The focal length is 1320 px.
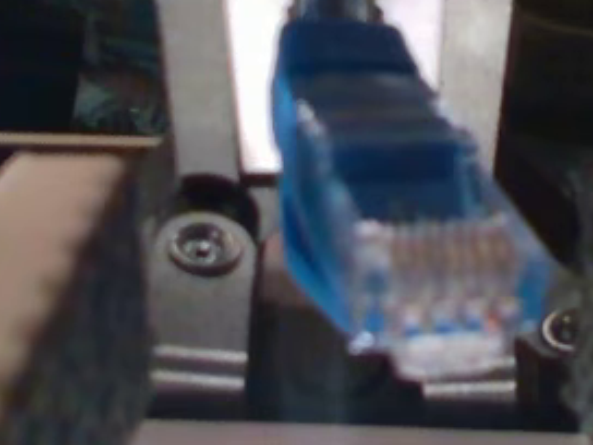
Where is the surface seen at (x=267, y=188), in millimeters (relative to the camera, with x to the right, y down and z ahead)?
(-3, -4, 140)

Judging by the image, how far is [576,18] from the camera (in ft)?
8.245

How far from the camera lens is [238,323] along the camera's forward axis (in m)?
0.139

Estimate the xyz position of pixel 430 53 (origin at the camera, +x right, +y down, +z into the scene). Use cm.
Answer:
(1.3, -1.7, 12.9)

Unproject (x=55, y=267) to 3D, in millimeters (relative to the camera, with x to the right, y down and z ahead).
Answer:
(-16, 3, 89)

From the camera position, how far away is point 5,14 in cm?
240.5

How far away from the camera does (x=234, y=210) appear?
0.138m

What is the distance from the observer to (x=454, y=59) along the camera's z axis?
0.131 m

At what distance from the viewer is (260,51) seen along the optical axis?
0.426 ft

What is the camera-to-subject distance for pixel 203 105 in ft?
0.444

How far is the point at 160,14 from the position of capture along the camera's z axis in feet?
0.424

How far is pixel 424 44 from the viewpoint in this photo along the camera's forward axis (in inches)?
5.04
